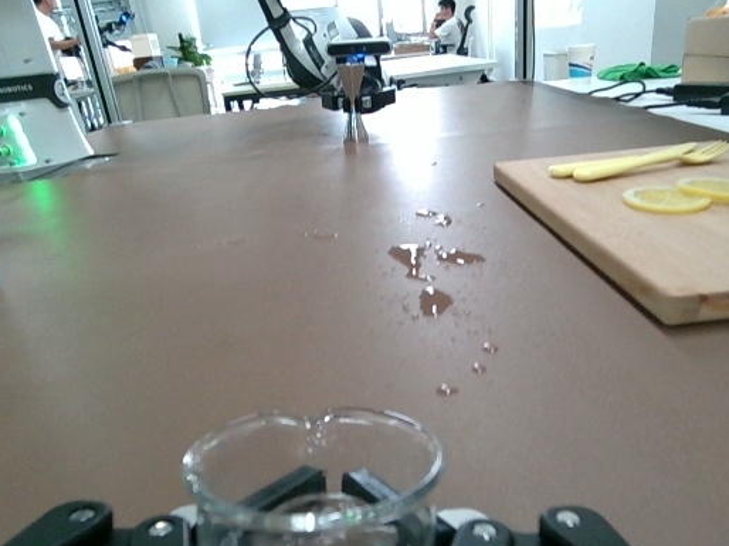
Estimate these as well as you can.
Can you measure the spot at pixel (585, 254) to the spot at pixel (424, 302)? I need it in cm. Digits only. 11.7
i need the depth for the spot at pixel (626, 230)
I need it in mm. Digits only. 355
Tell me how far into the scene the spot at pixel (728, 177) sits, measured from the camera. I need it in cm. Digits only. 44.1
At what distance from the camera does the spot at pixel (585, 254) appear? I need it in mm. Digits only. 359
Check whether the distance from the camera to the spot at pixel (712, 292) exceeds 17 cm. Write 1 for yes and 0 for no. 1
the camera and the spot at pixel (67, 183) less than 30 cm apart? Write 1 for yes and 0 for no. 0
